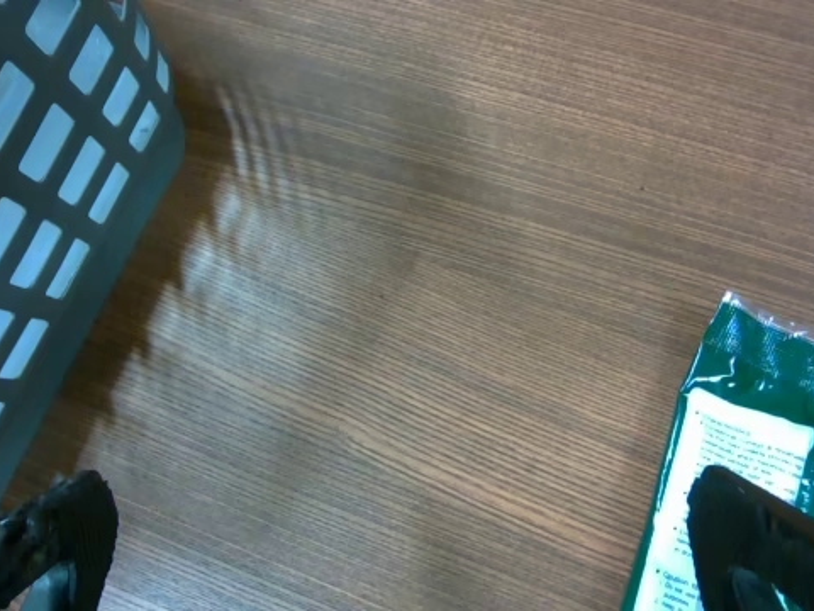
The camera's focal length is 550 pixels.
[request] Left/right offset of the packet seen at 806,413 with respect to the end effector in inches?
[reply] right: 6.8 inches
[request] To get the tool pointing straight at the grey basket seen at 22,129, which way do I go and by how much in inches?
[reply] left: 5.0 inches and up: 1.8 inches
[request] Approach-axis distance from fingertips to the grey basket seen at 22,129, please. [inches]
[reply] roughly 4.6 inches
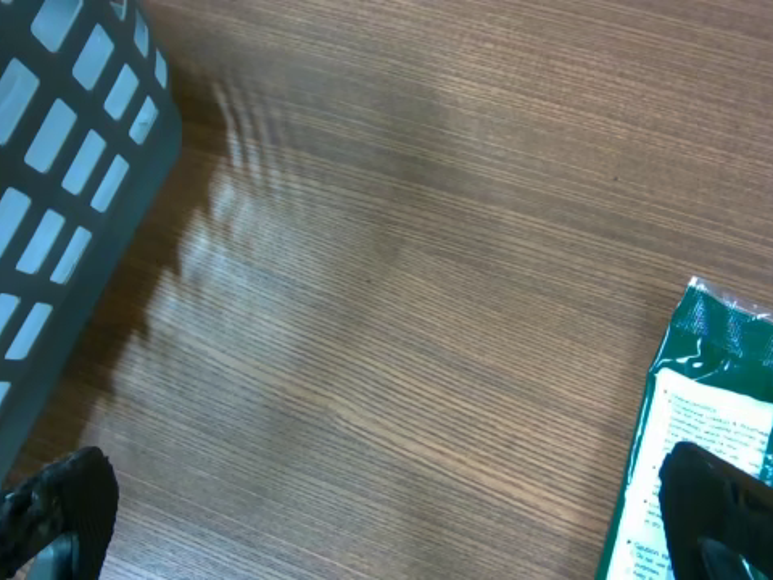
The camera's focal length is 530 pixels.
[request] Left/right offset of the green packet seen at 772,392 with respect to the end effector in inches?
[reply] right: 6.8 inches
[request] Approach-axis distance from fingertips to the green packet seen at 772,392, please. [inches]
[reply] roughly 4.7 inches
